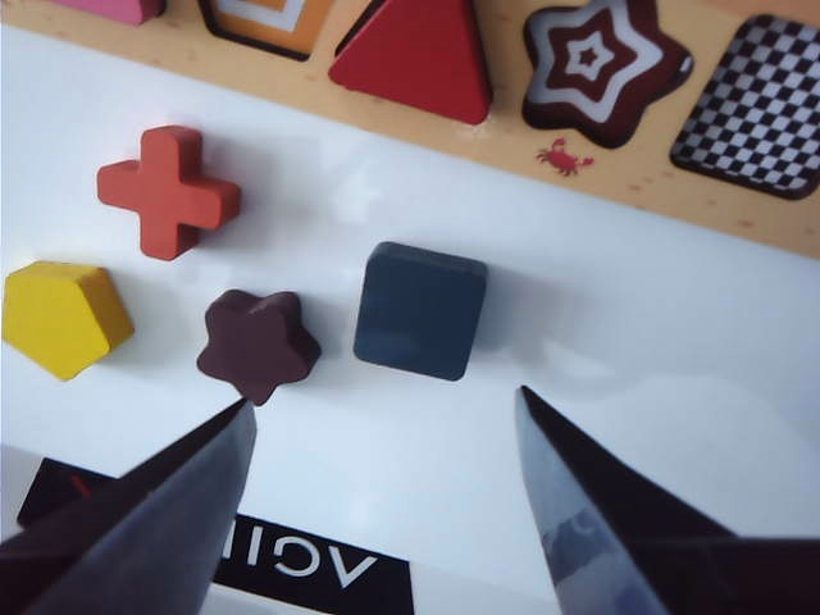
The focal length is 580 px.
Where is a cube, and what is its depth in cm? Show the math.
Position in the image: (423, 295)
Opposite edges: (406, 369), (432, 251)
Size in pixels = √((432 − 406)² + (369 − 251)²) = 121 px
Physical size ≈ 3.3 cm
Depth = focal length × physical size / size in pixels = 580 × 3.3 / 121 = 15.8 cm
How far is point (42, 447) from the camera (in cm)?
20.4
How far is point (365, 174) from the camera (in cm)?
15.1
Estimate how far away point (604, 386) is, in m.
0.169
